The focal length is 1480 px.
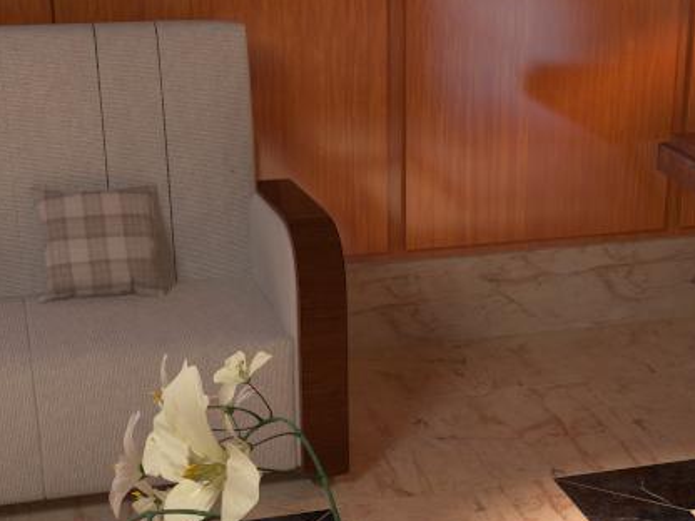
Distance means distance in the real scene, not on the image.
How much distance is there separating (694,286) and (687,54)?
69 cm

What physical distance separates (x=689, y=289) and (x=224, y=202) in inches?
59.6

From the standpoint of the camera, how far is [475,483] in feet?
10.7

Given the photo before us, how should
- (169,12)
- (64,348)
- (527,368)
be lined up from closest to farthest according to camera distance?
(64,348) < (169,12) < (527,368)

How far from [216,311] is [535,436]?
836mm

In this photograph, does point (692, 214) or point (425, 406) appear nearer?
point (425, 406)

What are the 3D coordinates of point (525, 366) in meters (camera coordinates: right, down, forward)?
(0.47, 0.28, 3.90)

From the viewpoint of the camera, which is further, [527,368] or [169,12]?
[527,368]

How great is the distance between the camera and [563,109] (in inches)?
154

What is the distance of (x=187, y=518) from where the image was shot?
102cm

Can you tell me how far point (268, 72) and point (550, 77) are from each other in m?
0.74

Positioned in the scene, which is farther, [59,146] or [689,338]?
[689,338]

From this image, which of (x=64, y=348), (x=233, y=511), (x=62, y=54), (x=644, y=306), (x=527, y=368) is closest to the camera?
(x=233, y=511)

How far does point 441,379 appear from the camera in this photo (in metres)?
3.82

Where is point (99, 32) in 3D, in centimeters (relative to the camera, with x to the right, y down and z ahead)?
(-53, -49, 331)

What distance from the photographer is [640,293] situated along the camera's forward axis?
4182mm

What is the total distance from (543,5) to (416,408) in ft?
3.54

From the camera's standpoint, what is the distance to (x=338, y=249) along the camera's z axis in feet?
10.1

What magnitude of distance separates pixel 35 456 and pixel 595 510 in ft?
3.83

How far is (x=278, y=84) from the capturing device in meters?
3.69

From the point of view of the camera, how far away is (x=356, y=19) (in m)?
3.69

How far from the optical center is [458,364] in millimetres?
3911

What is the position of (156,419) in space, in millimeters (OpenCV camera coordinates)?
(-133, 112, 1045)
